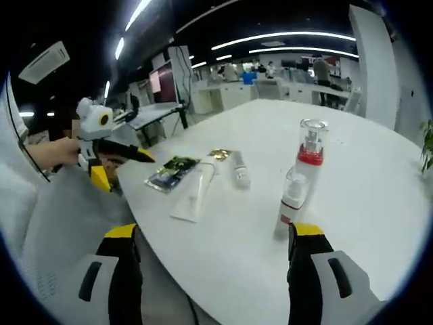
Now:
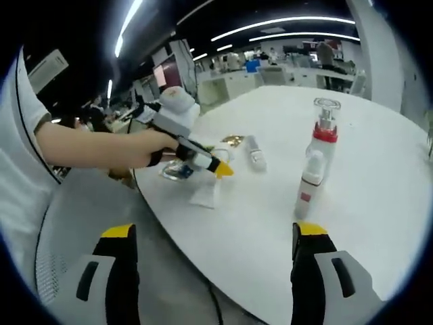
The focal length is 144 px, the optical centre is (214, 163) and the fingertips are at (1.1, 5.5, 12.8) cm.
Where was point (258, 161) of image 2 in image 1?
[242, 178]
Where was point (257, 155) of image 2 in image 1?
[242, 172]
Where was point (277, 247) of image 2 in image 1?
[257, 265]
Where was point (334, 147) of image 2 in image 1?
[319, 169]
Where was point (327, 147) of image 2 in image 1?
[311, 169]
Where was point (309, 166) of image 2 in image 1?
[290, 190]
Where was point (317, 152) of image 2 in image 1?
[299, 175]
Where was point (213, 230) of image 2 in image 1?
[193, 244]
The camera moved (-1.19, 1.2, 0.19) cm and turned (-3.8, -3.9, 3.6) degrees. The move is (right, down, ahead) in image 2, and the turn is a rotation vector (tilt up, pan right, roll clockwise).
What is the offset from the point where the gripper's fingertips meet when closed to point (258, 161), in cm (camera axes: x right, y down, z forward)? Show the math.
In image 1: (242, 178)
Lens distortion: small
With the camera's turn undone = (242, 178) rotated by (3.8, 3.9, -3.6) degrees = (253, 166)
Parallax in x = 253 − 258 = -5 px, too small to triangulate
Depth by eye ≈ 30.2 cm
Right of the camera ≈ 9.5 cm
Down from the camera ≈ -0.4 cm
From the fingertips = (right, down, depth) − fingertips = (9.5, -0.4, 30.2) − (1.1, 5.5, 12.8) = (8.4, -5.9, 17.4) cm
Would closing now pinch that exact spot? no
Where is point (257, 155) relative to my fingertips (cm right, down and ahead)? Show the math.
In image 1: (242, 172)
Lens distortion: small
With the camera's turn undone = (242, 172) rotated by (3.8, 3.9, -3.6) degrees = (252, 160)
Parallax in x = 252 − 257 = -5 px, too small to triangulate
Depth by eye ≈ 31.4 cm
Right of the camera ≈ 9.8 cm
Down from the camera ≈ -1.7 cm
From the fingertips = (right, down, depth) − fingertips = (9.8, -1.7, 31.4) − (1.1, 5.5, 12.8) = (8.7, -7.2, 18.6) cm
Would closing now pinch that exact spot? no
